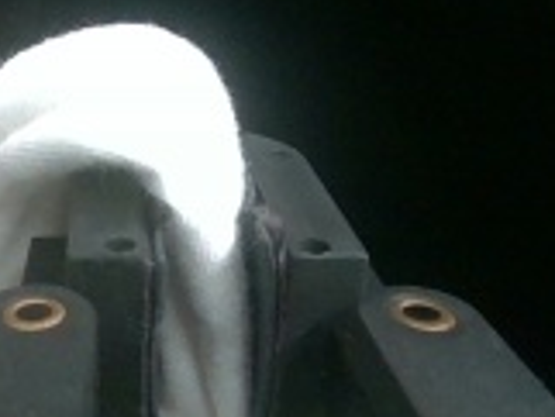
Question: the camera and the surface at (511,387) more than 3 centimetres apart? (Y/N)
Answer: Y

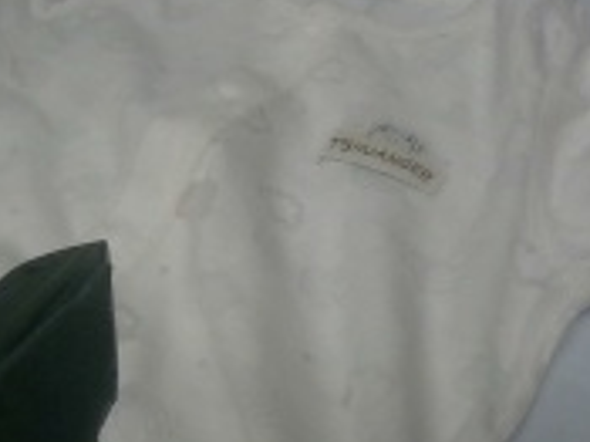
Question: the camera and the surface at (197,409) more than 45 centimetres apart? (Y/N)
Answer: N

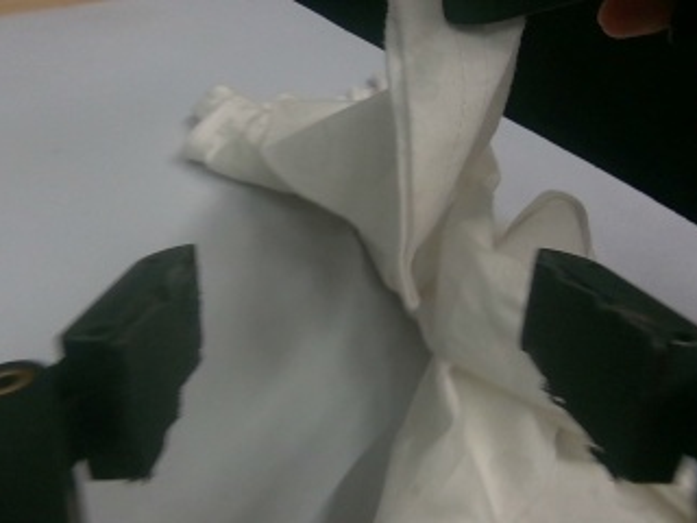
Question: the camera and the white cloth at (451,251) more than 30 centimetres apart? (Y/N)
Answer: N

